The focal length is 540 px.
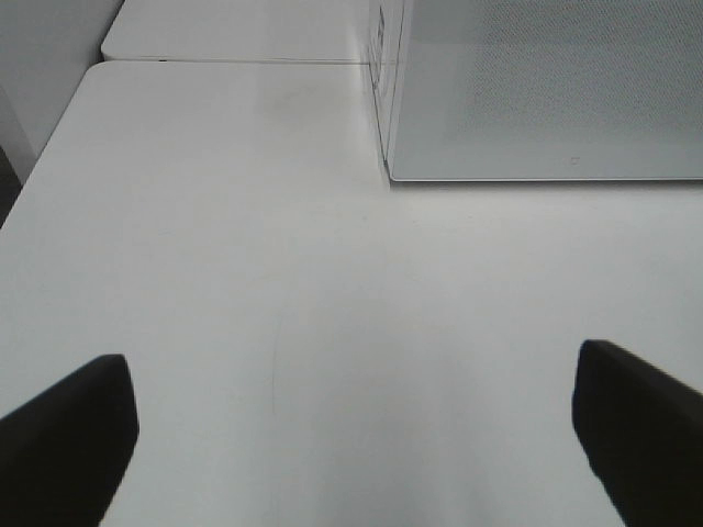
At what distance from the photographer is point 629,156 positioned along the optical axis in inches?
20.92

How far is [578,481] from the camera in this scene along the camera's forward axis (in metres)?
0.359

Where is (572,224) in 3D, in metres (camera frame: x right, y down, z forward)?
(0.215, -0.015, 0.524)

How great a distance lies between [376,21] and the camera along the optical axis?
598 mm

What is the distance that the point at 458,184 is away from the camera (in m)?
0.556

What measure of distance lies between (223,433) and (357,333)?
0.405 ft

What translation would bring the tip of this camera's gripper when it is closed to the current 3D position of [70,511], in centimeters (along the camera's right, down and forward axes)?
(-4.8, 1.6, -2.5)

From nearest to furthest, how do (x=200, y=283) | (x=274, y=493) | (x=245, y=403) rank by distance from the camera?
(x=274, y=493) < (x=245, y=403) < (x=200, y=283)

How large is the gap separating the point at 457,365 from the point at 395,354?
4.7 centimetres

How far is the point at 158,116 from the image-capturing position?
616 millimetres

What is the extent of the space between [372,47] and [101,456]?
610 millimetres

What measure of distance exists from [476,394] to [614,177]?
11.53 inches

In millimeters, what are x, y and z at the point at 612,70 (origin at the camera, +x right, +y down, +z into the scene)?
(220, -141, 457)

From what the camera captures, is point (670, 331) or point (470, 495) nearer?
point (470, 495)

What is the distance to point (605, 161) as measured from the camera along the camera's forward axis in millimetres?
536

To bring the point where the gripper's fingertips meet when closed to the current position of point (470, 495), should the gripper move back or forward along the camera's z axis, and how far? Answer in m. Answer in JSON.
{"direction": "forward", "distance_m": 0.229}

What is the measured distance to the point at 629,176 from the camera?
552 mm

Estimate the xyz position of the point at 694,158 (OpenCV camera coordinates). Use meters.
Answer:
(0.340, -0.080, 0.538)

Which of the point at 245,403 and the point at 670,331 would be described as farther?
the point at 670,331

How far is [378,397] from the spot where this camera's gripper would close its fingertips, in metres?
0.286

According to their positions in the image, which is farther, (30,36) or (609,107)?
(30,36)

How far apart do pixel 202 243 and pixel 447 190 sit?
24.6cm

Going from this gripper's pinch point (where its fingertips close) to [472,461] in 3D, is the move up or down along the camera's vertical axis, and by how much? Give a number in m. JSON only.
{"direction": "down", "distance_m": 0.117}

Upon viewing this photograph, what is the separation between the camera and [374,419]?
1.251ft

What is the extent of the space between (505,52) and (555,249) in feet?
0.599

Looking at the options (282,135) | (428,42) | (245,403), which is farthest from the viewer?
(282,135)

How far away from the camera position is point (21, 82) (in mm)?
528
